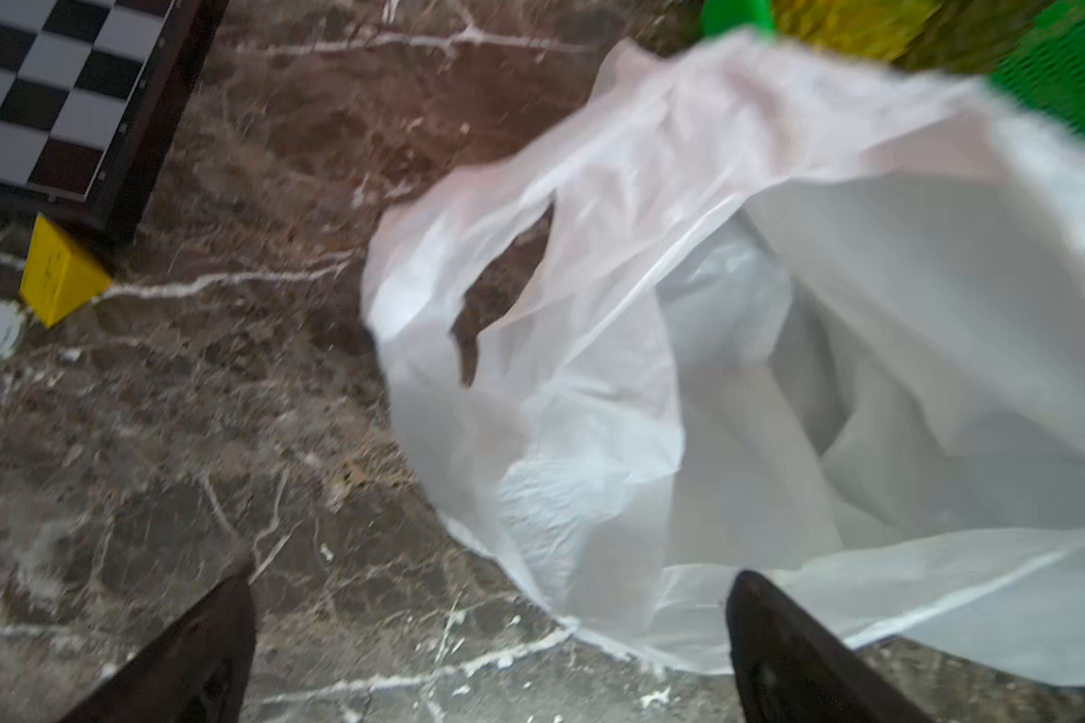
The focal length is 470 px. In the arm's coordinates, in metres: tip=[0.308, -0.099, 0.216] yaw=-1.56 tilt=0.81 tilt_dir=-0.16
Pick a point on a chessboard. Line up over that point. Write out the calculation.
Chessboard: at (39, 66)
Where the gripper would land: (425, 530)
Gap right in the image ≈ -0.251 m
Gap up in the image ≈ 0.258 m
Image right, in the arm's axes = (cos(yaw), sin(yaw)) = (cos(-1.56), sin(-1.56)) = (0.011, -1.000)
Image up, in the arm's axes = (-sin(yaw), cos(yaw)) = (1.000, 0.011)
Move = gap right * image right + gap up * image up = -0.251 * (0.011, -1.000) + 0.258 * (1.000, 0.011) = (0.255, 0.254) m
Goal = tip + move = (0.308, -0.099) + (0.255, 0.254) = (0.563, 0.155) m
Distance to move = sqrt(0.255^2 + 0.254^2) = 0.360 m
Lined up before moving (within 0.02 m)? 0.360 >= 0.02, so no
